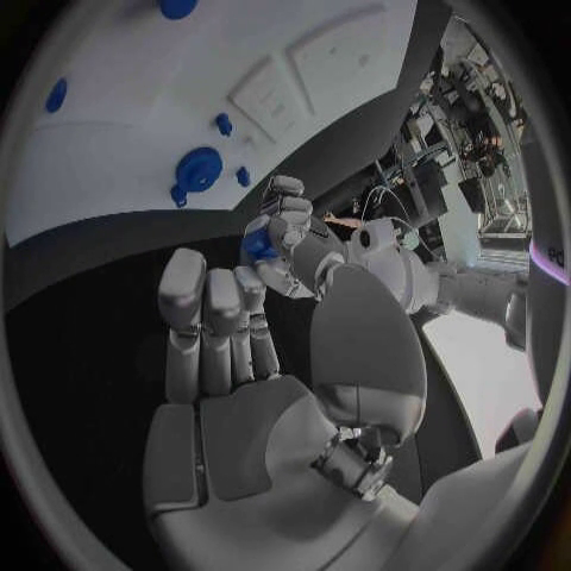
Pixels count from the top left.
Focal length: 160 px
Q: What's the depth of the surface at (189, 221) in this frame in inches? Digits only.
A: 11.5
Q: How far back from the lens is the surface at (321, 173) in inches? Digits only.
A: 17.3
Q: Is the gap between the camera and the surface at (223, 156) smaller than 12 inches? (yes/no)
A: yes
